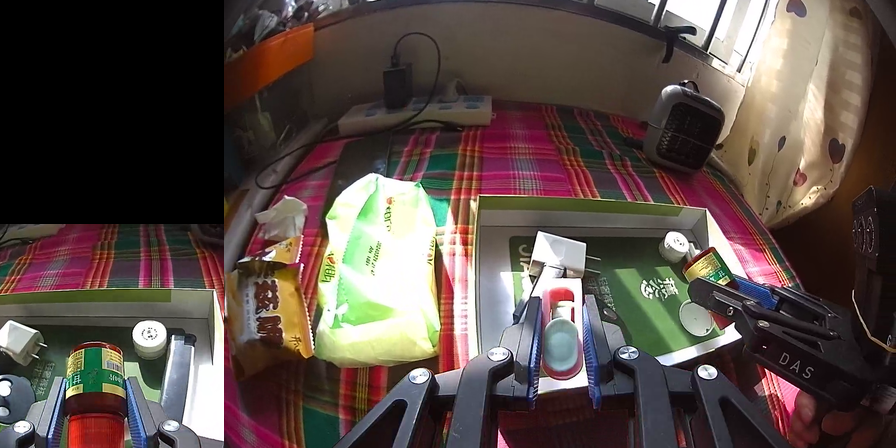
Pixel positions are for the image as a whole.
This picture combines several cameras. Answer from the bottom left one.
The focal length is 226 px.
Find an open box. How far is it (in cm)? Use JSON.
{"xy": [94, 300], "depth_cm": 20.5}
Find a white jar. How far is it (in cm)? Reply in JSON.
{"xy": [150, 337], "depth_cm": 16.9}
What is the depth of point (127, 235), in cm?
33.1
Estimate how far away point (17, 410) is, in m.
0.157
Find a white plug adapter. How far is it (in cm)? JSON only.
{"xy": [18, 346], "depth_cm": 19.3}
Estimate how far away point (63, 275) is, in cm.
28.7
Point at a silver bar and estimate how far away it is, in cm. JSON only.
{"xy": [179, 374], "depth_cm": 15.3}
